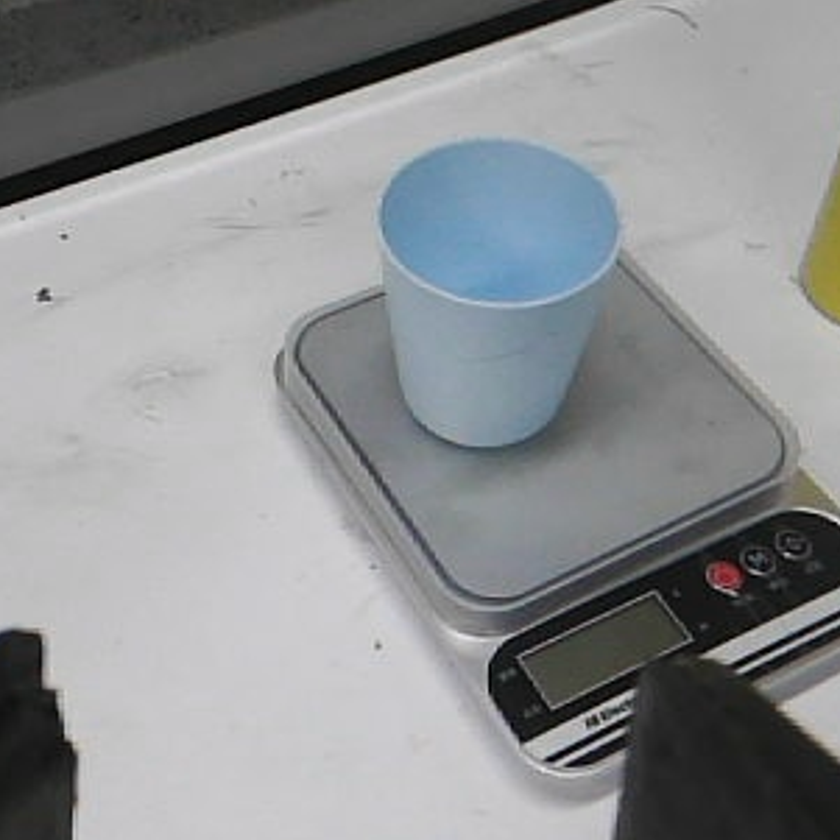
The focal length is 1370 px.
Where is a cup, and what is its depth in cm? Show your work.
Pixel: (500, 230)
Opposite edges: (499, 140), (499, 445)
Size in pixels = 445 - 140 = 305 px
True size ~ 9.9 cm
Depth = focal length * true size / size in pixels = 1370 * 9.9 / 305 = 44.5 cm
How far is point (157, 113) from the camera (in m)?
0.614
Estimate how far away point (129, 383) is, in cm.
53.3
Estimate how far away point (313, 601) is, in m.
0.469
